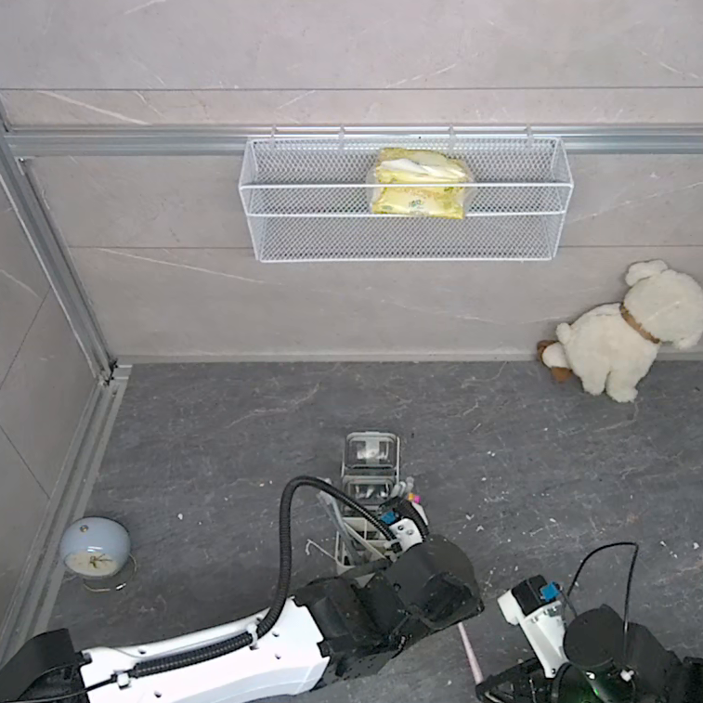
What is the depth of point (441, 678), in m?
0.873
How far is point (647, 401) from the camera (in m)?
1.172
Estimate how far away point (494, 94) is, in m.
0.902
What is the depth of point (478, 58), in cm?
86.1
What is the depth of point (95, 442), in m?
1.151
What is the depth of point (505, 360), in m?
1.253
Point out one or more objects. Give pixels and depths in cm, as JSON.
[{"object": "white wire mesh basket", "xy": [344, 199], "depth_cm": 91.8}, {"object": "white plush dog toy", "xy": [610, 349], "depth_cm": 111.6}, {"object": "yellow wipes packet", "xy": [410, 181], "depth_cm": 89.5}]
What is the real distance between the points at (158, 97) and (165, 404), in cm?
49.4
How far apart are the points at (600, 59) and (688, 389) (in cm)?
58.2
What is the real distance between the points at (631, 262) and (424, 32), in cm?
49.0
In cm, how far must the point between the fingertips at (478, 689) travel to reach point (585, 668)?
20.3
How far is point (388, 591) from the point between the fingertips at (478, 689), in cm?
21.1
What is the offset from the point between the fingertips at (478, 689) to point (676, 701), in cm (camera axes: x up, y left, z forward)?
5.5, -14.5, -16.1
